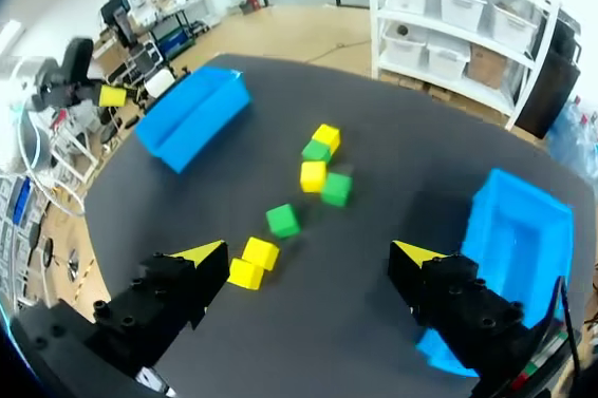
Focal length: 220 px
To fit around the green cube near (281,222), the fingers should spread 3.5 centimetres.
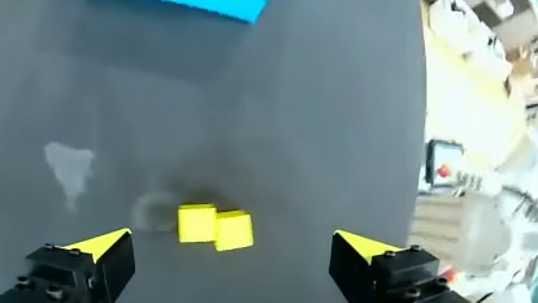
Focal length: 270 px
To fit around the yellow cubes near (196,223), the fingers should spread 3.3 centimetres.
